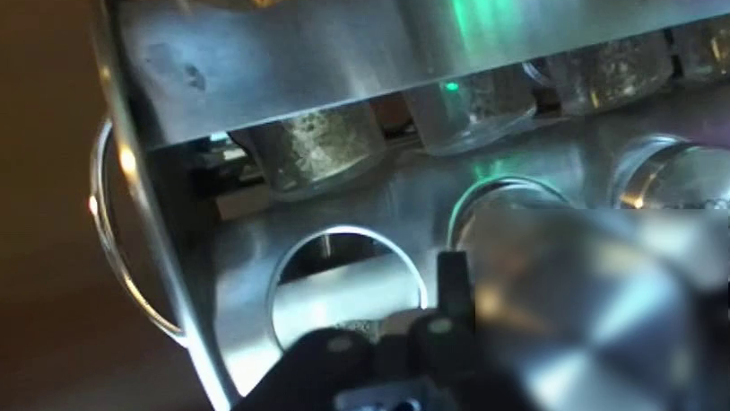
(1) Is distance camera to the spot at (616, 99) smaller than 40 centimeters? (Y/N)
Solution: Y
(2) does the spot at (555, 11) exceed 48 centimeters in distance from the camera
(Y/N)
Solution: N
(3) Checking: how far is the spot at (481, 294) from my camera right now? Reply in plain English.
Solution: Roughly 13.2 centimeters from the viewpoint.
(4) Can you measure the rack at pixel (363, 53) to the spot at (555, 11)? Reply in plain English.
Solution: Roughly 6.6 centimeters in a straight line.
